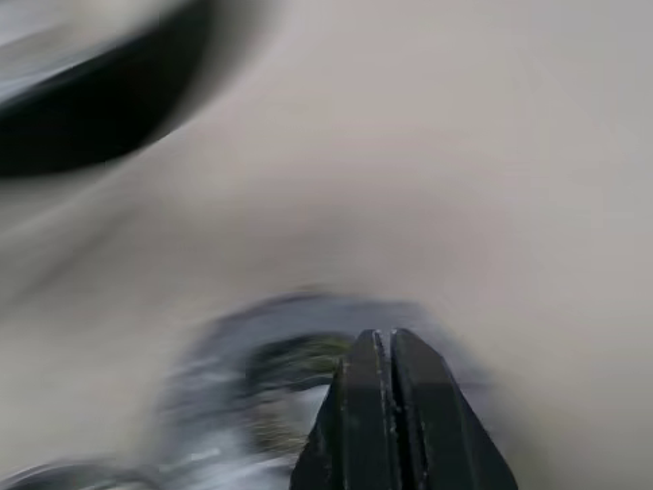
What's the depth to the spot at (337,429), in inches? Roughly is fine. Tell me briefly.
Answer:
The spot at (337,429) has a depth from the camera of 3 inches.
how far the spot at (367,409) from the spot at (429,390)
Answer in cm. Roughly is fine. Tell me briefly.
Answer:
The spot at (367,409) and the spot at (429,390) are 1 centimetre apart.
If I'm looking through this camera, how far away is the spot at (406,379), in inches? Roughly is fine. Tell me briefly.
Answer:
The estimated depth of the spot at (406,379) from the camera is 3 inches.
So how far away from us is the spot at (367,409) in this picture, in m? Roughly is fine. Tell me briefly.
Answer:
Along the camera's viewing axis, the spot at (367,409) is 0.07 metres out.
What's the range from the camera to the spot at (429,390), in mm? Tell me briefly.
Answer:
The distance between the lens and the spot at (429,390) is 75 millimetres.
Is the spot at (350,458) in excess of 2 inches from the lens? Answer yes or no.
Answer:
Yes.
